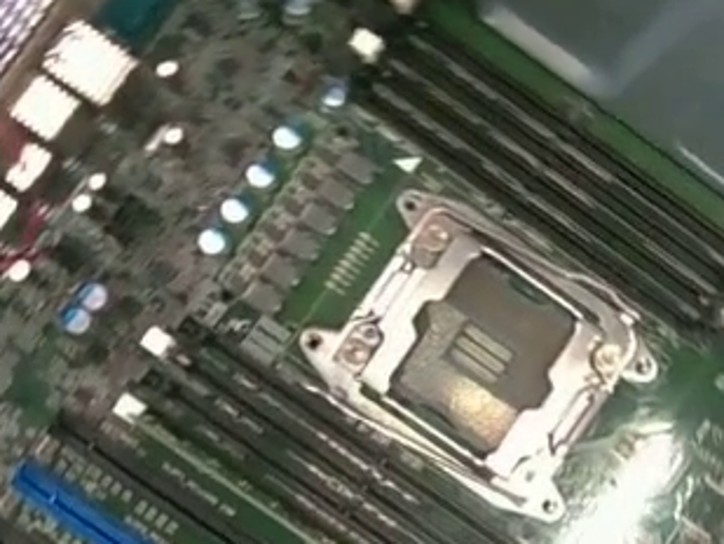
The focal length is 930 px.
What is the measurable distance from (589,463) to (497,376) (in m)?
0.04

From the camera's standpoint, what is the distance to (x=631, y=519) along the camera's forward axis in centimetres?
30.2

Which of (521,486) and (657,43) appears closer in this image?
(657,43)

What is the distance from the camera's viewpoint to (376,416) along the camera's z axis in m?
0.30

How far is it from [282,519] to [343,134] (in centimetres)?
12.9

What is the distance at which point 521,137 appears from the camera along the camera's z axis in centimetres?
31.2

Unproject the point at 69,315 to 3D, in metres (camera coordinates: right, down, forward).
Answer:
(-0.094, 0.014, 0.298)

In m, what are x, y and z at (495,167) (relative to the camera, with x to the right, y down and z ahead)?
(0.045, -0.035, 0.314)

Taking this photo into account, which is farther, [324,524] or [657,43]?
[324,524]

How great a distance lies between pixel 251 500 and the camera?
0.30 metres

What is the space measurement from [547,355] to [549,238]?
0.04 metres

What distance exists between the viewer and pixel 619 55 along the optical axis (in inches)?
11.22

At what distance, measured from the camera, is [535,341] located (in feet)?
1.00

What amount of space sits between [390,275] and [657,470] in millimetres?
111

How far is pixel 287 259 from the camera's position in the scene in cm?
30.7

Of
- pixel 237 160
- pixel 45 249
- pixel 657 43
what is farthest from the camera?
pixel 237 160

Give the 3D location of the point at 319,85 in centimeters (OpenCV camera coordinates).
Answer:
(-1.4, -6.2, 31.6)

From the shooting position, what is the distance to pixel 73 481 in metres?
0.30

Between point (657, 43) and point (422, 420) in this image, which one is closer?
point (657, 43)

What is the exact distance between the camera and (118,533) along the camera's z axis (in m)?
0.29

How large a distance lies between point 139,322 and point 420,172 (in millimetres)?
106

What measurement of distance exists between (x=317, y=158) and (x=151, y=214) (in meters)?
0.06

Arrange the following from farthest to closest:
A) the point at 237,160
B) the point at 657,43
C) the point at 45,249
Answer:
the point at 237,160
the point at 45,249
the point at 657,43
